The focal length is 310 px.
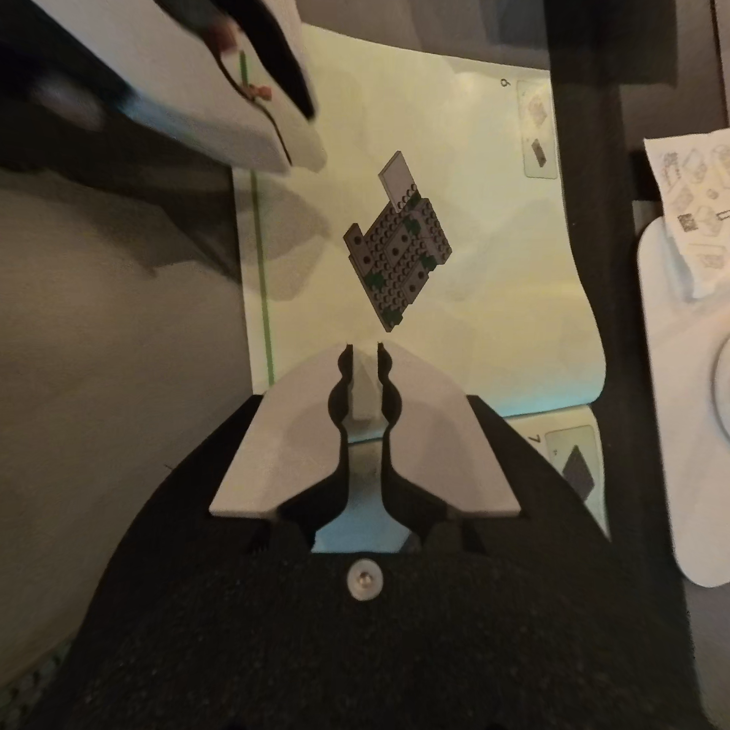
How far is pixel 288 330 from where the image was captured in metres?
0.14

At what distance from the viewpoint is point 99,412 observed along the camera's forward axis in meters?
0.12

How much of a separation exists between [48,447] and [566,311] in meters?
0.25

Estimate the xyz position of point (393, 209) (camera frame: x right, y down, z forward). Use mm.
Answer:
(14, -77, 153)

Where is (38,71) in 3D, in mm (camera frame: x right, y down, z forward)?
(-95, -85, 89)

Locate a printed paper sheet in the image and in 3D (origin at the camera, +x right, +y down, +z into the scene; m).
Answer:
(695, 205), at (0.202, -0.098, 0.188)

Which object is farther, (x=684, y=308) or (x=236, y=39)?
(x=684, y=308)

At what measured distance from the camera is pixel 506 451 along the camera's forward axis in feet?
0.25

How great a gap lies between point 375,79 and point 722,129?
22.8 cm

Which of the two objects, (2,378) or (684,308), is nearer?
(2,378)

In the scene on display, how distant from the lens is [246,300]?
13.5 centimetres

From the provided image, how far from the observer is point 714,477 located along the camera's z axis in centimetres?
18.8

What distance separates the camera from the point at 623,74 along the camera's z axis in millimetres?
188

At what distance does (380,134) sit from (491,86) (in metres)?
0.07

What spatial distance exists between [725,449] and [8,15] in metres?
0.34

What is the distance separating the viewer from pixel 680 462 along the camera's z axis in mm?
183

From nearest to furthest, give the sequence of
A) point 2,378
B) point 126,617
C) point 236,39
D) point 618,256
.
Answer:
point 126,617, point 2,378, point 236,39, point 618,256

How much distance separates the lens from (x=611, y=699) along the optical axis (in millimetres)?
38
